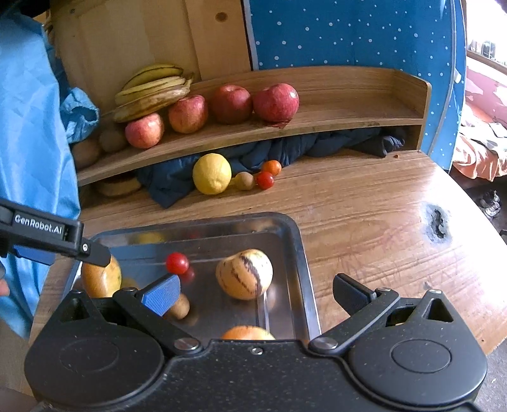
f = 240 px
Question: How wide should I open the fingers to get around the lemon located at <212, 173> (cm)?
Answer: 5.7 cm

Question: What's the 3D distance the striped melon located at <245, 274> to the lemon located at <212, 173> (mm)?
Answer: 169 mm

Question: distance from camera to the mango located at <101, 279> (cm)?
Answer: 21.2 cm

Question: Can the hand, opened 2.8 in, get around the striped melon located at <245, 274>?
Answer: Yes

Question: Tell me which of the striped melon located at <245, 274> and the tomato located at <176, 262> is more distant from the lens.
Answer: The tomato

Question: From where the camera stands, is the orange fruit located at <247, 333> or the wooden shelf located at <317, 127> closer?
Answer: The orange fruit

